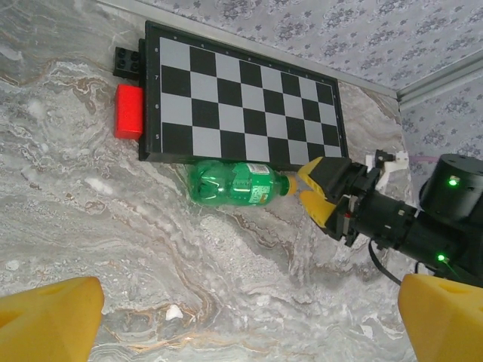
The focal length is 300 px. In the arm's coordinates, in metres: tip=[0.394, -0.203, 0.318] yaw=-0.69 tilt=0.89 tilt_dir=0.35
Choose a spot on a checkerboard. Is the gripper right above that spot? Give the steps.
Checkerboard: pixel (223, 103)
Going straight down, the gripper lands at: (112, 276)
Error right in the picture ≈ 0.112 m
Error up in the picture ≈ 0.232 m
Picture right, in the arm's axes = (cos(yaw), sin(yaw)) = (cos(-0.69), sin(-0.69)) = (0.771, -0.637)
Picture up, in the arm's axes = (-sin(yaw), cos(yaw)) = (0.637, 0.771)
Move = error right × picture right + error up × picture up = 0.112 × (0.771, -0.637) + 0.232 × (0.637, 0.771) = (0.234, 0.108) m
Goal = tip + move = (0.394, -0.203) + (0.234, 0.108) = (0.628, -0.095) m
Length of the move = √(0.234² + 0.108²) = 0.258 m
Lined up (within 0.02 m)? 0.258 ≥ 0.02, so no
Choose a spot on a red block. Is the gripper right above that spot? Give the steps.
Red block: pixel (128, 128)
Going straight down, the gripper lands at: (112, 276)
Error right in the picture ≈ -0.007 m, after correcting for the viewing angle (in raw pixels, the point is right of the landing spot)
Error up in the picture ≈ 0.168 m
Picture right, in the arm's axes = (cos(yaw), sin(yaw)) = (cos(-0.69), sin(-0.69)) = (0.771, -0.637)
Picture up, in the arm's axes = (-sin(yaw), cos(yaw)) = (0.637, 0.771)
Move = error right × picture right + error up × picture up = -0.007 × (0.771, -0.637) + 0.168 × (0.637, 0.771) = (0.102, 0.134) m
Goal = tip + move = (0.394, -0.203) + (0.102, 0.134) = (0.496, -0.069) m
Length of the move = √(0.102² + 0.134²) = 0.168 m
Lined up (within 0.02 m)? 0.168 ≥ 0.02, so no
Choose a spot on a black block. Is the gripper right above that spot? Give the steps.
Black block: pixel (126, 59)
Going straight down, the gripper lands at: (112, 276)
Error right in the picture ≈ -0.020 m, after correcting for the viewing angle (in raw pixels, the point is right of the landing spot)
Error up in the picture ≈ 0.268 m
Picture right, in the arm's axes = (cos(yaw), sin(yaw)) = (cos(-0.69), sin(-0.69)) = (0.771, -0.637)
Picture up, in the arm's axes = (-sin(yaw), cos(yaw)) = (0.637, 0.771)
Move = error right × picture right + error up × picture up = -0.020 × (0.771, -0.637) + 0.268 × (0.637, 0.771) = (0.155, 0.219) m
Goal = tip + move = (0.394, -0.203) + (0.155, 0.219) = (0.549, 0.016) m
Length of the move = √(0.155² + 0.219²) = 0.268 m
Lined up (within 0.02 m)? 0.268 ≥ 0.02, so no
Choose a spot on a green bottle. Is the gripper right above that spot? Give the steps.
Green bottle: pixel (242, 184)
Going straight down, the gripper lands at: (112, 276)
Error right in the picture ≈ 0.136 m
Error up in the picture ≈ 0.115 m
Picture right, in the arm's axes = (cos(yaw), sin(yaw)) = (cos(-0.69), sin(-0.69)) = (0.771, -0.637)
Picture up, in the arm's axes = (-sin(yaw), cos(yaw)) = (0.637, 0.771)
Move = error right × picture right + error up × picture up = 0.136 × (0.771, -0.637) + 0.115 × (0.637, 0.771) = (0.178, 0.002) m
Goal = tip + move = (0.394, -0.203) + (0.178, 0.002) = (0.572, -0.201) m
Length of the move = √(0.178² + 0.002²) = 0.178 m
Lined up (within 0.02 m)? 0.178 ≥ 0.02, so no
